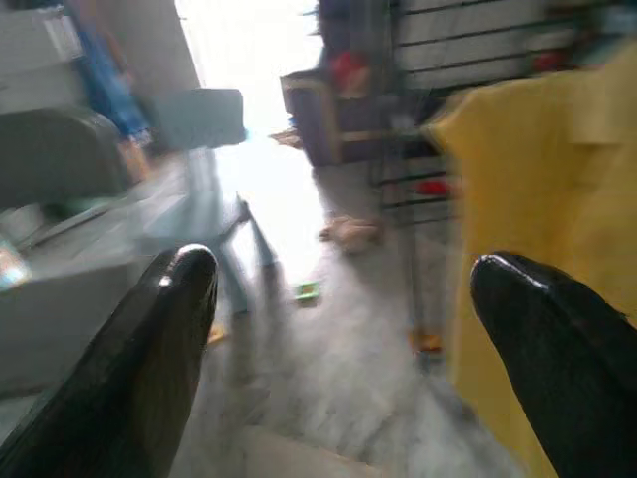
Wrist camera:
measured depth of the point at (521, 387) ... 8.3 cm
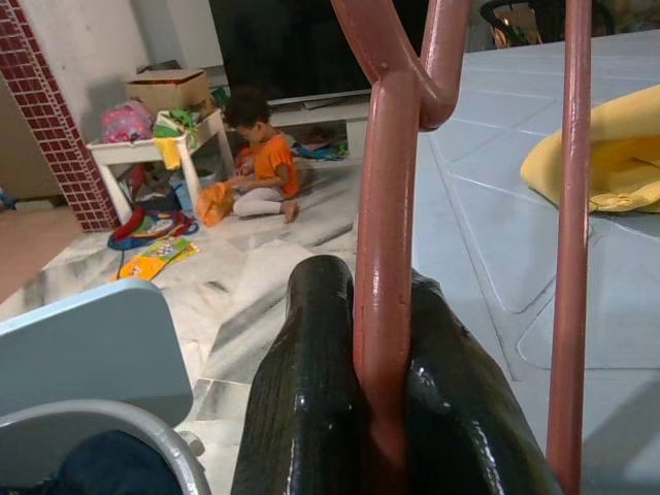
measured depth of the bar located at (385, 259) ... 6.3 cm
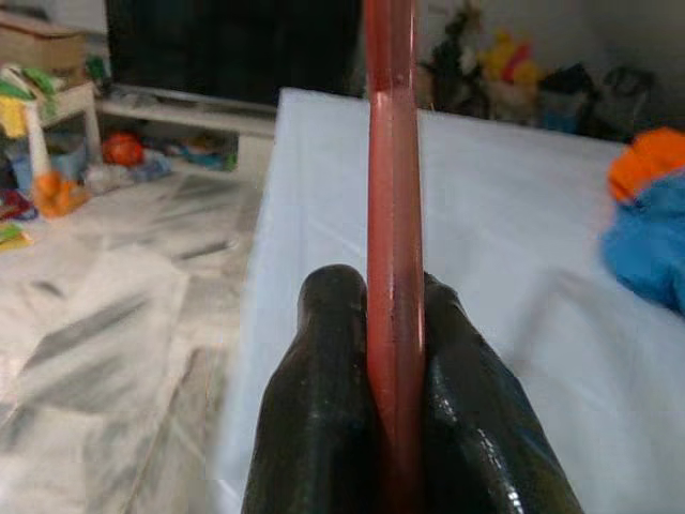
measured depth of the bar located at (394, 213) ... 7.1 cm
